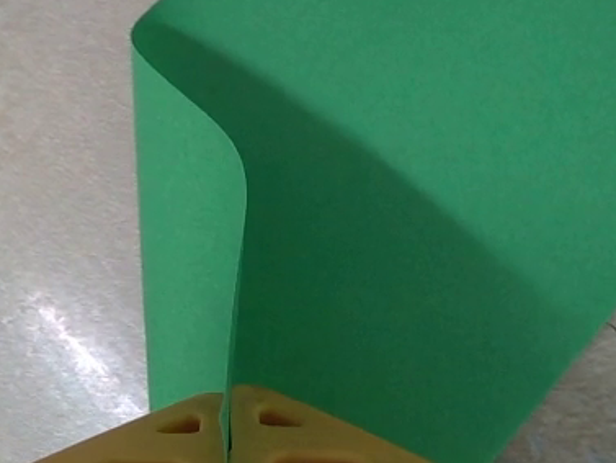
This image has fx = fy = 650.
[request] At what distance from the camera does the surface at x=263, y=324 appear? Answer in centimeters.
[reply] Roughly 11.3 centimeters from the viewpoint.
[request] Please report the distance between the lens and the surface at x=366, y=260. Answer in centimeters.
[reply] Approximately 11.1 centimeters.
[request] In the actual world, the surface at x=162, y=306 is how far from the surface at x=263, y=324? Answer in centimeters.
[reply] It comes to 1.9 centimeters.
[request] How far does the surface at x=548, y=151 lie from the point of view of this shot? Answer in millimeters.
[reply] 106 millimeters or so.
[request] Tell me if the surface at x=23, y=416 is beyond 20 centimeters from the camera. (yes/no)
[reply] No
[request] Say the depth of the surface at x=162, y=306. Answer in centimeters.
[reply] I'd say 11.6 centimeters.
